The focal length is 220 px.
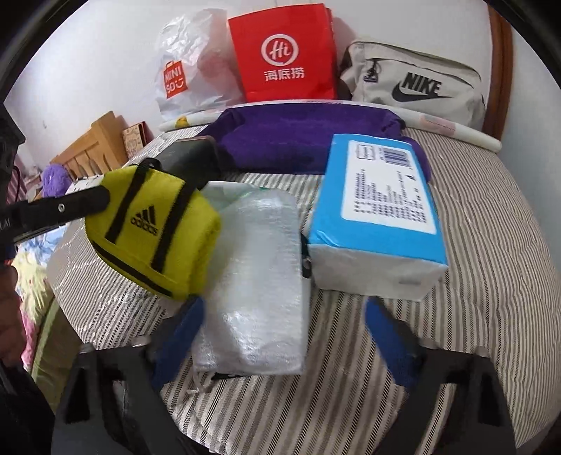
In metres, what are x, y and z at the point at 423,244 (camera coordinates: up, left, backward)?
(-0.004, -0.084, -0.112)

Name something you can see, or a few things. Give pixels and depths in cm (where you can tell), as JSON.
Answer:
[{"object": "purple cloth", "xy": [308, 140]}, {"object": "pouch", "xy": [150, 228], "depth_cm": 11.5}, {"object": "red paper bag", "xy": [284, 53], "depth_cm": 35.4}, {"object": "grey Nike bag", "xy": [413, 84], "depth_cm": 30.1}, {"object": "bubble-wrap packet", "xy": [256, 280], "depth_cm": 12.4}, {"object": "white Miniso bag", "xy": [186, 74], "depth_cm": 37.4}]

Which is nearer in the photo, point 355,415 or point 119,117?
point 355,415

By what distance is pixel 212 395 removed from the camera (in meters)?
0.120

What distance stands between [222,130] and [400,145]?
0.324m

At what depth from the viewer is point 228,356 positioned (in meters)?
0.104

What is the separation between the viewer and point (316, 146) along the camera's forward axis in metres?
0.237

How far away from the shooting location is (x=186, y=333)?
0.084 metres

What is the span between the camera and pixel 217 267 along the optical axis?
0.434 feet

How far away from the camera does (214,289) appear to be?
124 millimetres

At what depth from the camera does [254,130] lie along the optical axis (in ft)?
1.245

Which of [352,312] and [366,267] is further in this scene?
[352,312]

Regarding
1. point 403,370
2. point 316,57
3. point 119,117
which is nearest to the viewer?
point 403,370

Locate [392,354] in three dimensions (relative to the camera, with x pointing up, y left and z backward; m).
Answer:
(-0.049, -0.045, -0.073)

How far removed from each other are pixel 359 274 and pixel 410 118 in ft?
1.262

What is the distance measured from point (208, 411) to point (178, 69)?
2.096 ft

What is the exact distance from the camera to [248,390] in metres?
0.123

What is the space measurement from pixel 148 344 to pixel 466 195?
35.2 centimetres
